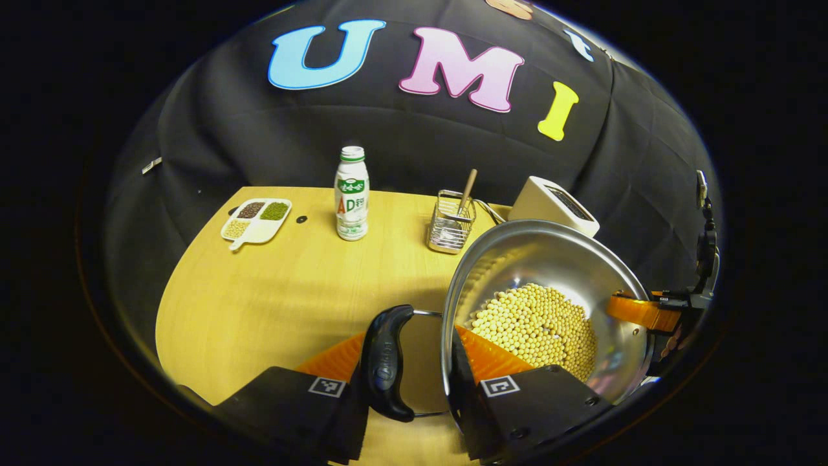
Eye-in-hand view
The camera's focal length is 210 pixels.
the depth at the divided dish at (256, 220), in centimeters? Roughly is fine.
38 centimeters.
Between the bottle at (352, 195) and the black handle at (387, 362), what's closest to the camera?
The black handle.
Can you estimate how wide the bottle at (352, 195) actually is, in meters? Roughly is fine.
0.06 meters.
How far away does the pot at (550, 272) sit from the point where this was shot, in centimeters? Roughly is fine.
22 centimeters.
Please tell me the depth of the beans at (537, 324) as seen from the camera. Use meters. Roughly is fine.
0.17 meters.
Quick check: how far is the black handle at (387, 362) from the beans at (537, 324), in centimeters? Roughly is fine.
17 centimeters.
